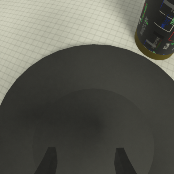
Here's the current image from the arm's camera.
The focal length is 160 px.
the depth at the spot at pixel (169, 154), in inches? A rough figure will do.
Approx. 6 inches
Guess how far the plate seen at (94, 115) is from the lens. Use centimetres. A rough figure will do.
Approx. 17 centimetres
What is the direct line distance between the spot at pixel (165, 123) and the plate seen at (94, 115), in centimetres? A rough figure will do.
Approx. 8 centimetres
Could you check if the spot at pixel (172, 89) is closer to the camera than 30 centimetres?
Yes
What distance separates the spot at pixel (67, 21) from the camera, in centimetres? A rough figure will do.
Approx. 21 centimetres
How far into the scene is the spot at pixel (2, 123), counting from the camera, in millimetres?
Approx. 162 millimetres
